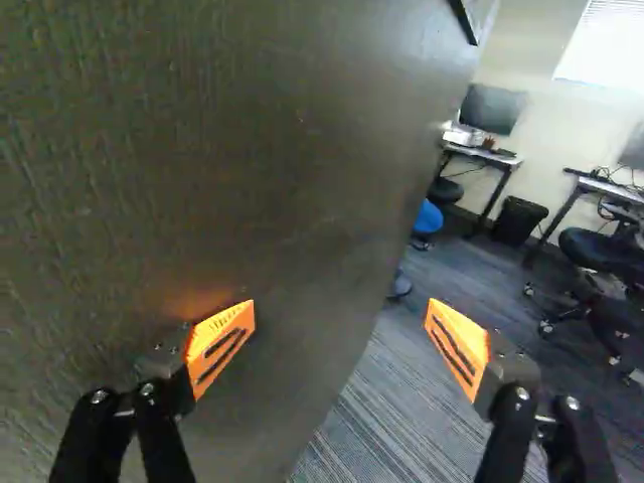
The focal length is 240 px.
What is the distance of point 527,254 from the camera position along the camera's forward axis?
231.1cm

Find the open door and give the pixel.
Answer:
[202, 151]

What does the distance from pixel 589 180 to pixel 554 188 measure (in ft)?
1.31

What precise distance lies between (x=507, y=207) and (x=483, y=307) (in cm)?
134.9

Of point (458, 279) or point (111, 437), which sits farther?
point (458, 279)

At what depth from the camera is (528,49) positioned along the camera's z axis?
6.647 feet

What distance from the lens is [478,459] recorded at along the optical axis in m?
0.86

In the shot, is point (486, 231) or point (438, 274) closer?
point (438, 274)

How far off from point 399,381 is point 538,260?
6.882 ft

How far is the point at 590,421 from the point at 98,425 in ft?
0.63

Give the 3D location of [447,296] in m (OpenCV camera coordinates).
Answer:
(0.782, 0.297, 1.608)

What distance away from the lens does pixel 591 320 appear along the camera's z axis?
1.50 m

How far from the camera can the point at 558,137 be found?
6.864 feet

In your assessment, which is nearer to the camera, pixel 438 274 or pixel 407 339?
pixel 407 339

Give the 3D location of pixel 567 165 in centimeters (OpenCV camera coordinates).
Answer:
(213.6, -78.4, 211.6)

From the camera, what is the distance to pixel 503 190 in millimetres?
2541

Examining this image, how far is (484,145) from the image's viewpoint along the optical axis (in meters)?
2.50

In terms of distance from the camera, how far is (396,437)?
888 millimetres
